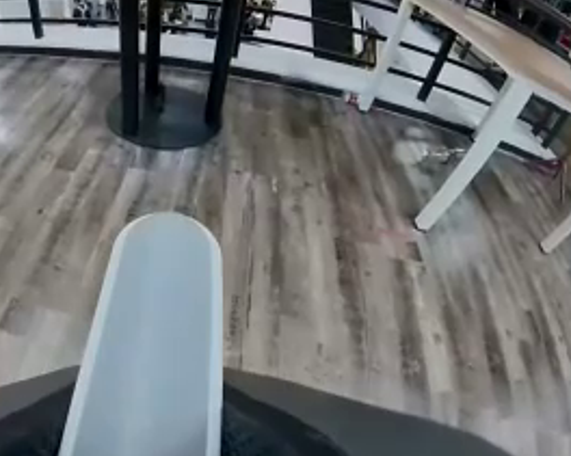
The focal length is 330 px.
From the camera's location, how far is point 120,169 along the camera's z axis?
3.697ft

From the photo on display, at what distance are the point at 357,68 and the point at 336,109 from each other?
0.549 meters

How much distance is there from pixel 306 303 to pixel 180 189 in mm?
596

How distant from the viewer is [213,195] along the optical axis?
3.926 feet

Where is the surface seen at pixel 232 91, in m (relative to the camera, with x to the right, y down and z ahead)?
(-0.257, -0.752, 1.725)

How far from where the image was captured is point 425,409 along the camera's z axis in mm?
968

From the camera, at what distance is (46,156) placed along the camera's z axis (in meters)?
1.038

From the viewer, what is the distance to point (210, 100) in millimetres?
1368

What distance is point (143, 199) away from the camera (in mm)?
1078

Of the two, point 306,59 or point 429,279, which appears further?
point 306,59

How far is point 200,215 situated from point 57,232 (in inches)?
19.62

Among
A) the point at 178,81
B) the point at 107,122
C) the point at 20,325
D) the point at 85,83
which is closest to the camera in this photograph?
the point at 20,325

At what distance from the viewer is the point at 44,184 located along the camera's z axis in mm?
958

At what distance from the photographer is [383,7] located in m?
1.755

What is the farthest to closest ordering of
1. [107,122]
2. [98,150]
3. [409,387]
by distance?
1. [107,122]
2. [98,150]
3. [409,387]

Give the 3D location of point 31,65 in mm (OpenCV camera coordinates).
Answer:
(-1444, -1001, 1399)

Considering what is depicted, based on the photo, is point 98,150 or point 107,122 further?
point 107,122

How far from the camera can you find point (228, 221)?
114.5 cm

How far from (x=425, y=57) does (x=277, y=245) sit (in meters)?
2.013

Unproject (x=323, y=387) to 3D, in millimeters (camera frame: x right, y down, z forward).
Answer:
(122, 431, 900)

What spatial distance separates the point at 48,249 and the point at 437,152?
2022 mm

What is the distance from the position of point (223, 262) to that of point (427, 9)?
142.9 cm

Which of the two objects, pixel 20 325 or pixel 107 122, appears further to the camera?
pixel 107 122
